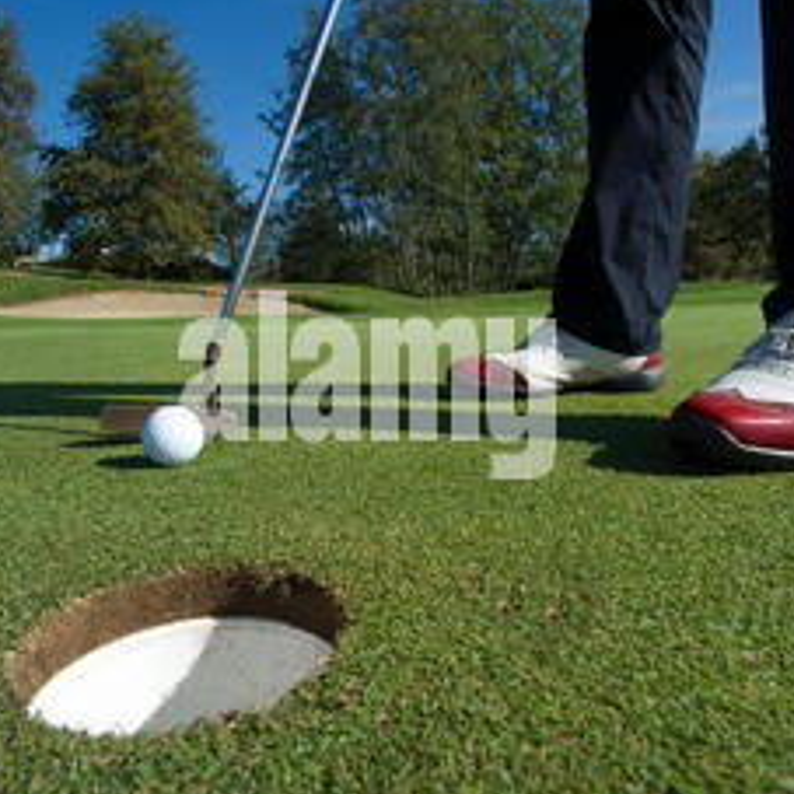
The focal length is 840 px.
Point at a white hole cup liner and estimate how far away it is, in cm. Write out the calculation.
Pixel: (180, 676)
Endpoints: (29, 708), (330, 645)
Apparent size = sqrt((330 - 29)**2 + (708 - 645)**2) = 308 px
Real size ~ 10.3 cm
Distance from the camera = focal length * real size / apparent size = 840 * 10.3 / 308 = 28.1 cm
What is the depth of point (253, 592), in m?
0.281
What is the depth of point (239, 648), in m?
0.285
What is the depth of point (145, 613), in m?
0.278
